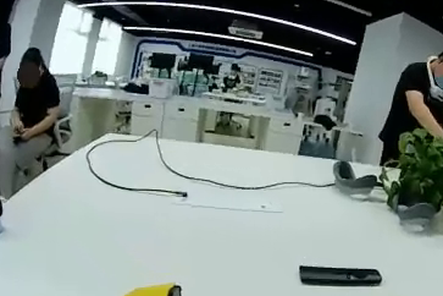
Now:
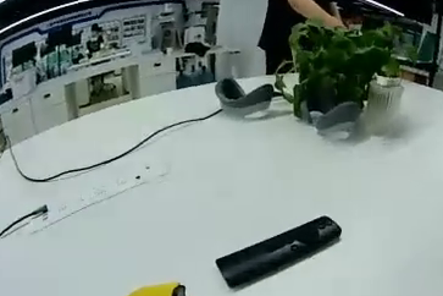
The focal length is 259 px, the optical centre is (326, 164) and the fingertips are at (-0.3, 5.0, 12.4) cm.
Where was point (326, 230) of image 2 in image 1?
[373, 277]
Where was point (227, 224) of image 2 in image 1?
[313, 254]
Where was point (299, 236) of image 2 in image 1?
[354, 273]
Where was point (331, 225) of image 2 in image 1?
[377, 275]
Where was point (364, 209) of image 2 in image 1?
[411, 278]
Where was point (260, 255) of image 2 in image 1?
[327, 273]
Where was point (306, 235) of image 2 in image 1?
[359, 274]
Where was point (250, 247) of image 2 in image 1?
[323, 268]
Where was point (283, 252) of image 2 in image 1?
[341, 277]
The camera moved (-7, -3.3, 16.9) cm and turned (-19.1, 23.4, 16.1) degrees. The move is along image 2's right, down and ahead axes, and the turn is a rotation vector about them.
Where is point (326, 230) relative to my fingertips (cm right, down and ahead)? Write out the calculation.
In image 1: (373, 277)
Lens distortion: too large to triangulate
Depth ~ 29.9 cm
Right of the camera = (x - centre x) * depth / focal length = (326 - 326) * 29.9 / 259 = 0.0 cm
Down from the camera = (y - centre y) * depth / focal length = (230 - 164) * 29.9 / 259 = 7.6 cm
Offset = (right, down, depth) - fingertips = (0.0, 7.6, 29.9) - (-0.3, 5.0, 12.4) = (0.3, 2.6, 17.5) cm
Between the fingers? no
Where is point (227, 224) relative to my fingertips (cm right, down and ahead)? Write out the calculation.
In image 1: (313, 254)
Lens distortion: small
Corrected for the turn = (313, 254) rotated by (19.1, -23.4, -16.1) degrees = (219, 184)
Disparity in y = 184 - 224 = -40 px
Pixels from centre = 184 - 164 = 20 px
Depth = (focal length * move down - pixels from centre * move ahead) / disparity = (259 * (-3.3) - 20 * 16.9) / (-40) = (-854.7 - 338) / (-40) = -1192.7 / (-40) = 29.8 cm
Right of the camera ~ -12.2 cm
Down from the camera ~ 7.3 cm
Offset = (right, down, depth) - fingertips = (-12.2, 7.3, 29.8) - (-0.3, 5.0, 12.4) = (-11.9, 2.3, 17.4) cm
Between the fingers? no
